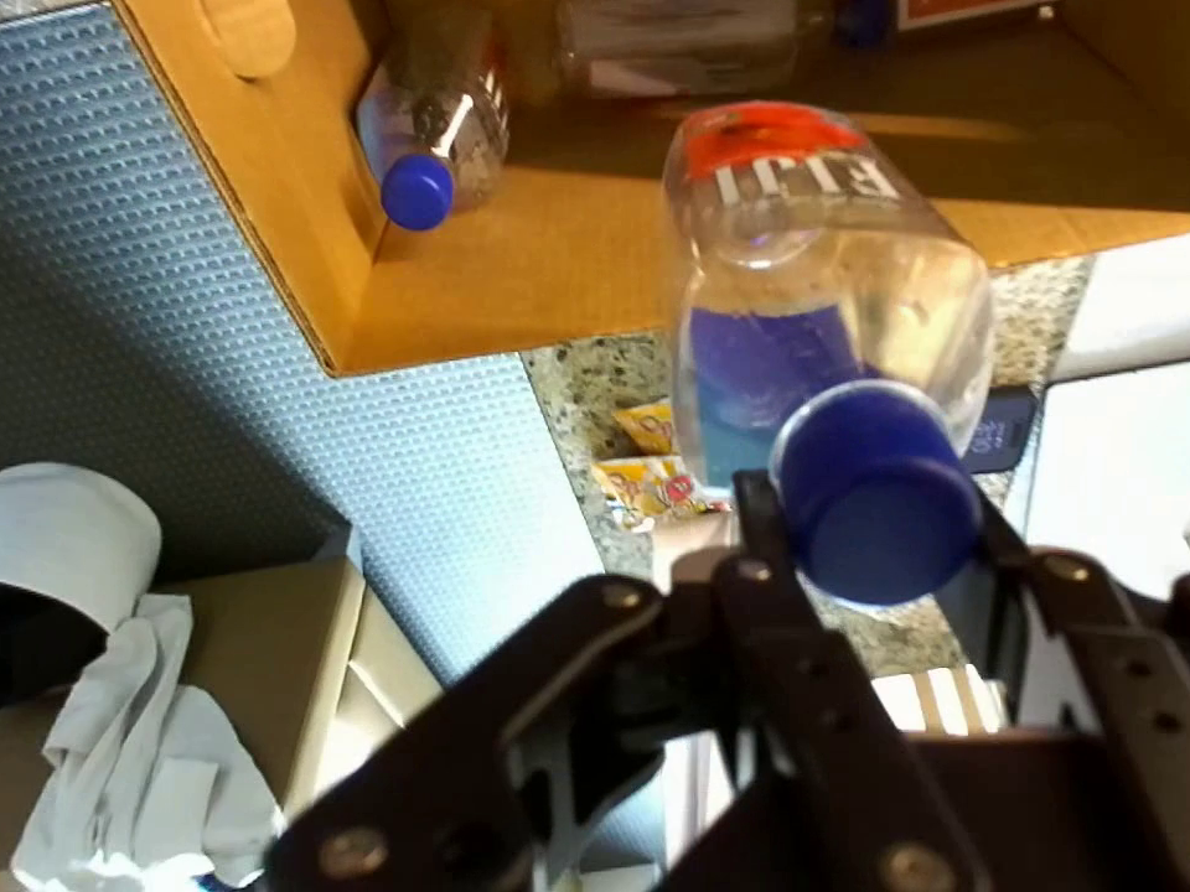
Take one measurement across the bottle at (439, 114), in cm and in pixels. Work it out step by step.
Physical span ≈ 7.1 cm
Endpoints: (355, 122), (506, 109)
Span in pixels = √((506 − 355)² + (122 − 109)²) = 152 px
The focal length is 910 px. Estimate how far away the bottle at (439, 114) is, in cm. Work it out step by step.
Depth = focal length × physical span / span in pixels = 910 × 7.1 / 152 = 42.5 cm
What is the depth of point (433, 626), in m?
2.235
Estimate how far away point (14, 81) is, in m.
1.313
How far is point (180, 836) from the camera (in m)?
1.573
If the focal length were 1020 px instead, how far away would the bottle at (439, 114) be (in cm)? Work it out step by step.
Depth = focal length × physical span / span in pixels = 1020 × 7.1 / 152 = 47.6 cm
